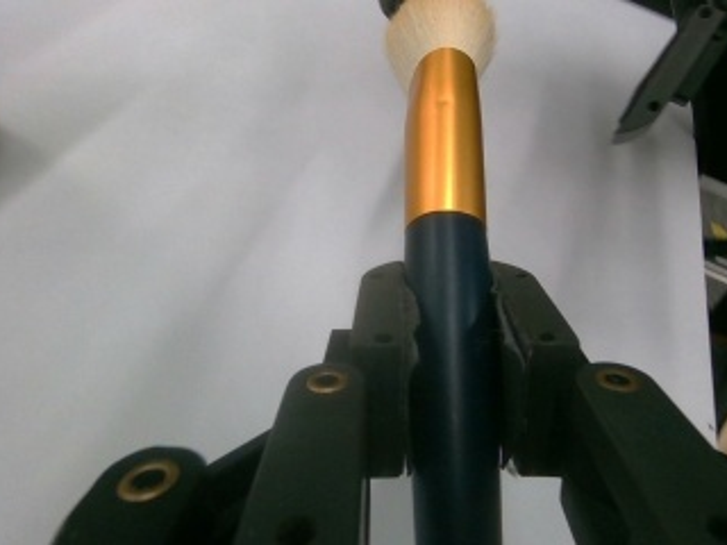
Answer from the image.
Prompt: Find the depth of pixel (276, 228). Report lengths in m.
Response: around 0.206 meters

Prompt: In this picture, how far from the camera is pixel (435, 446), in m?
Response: around 0.074 meters

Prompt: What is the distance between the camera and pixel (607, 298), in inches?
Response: around 8.6 inches

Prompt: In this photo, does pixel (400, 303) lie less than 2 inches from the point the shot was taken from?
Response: no

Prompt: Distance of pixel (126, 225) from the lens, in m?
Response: around 0.193 meters

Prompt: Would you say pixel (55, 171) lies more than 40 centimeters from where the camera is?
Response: no

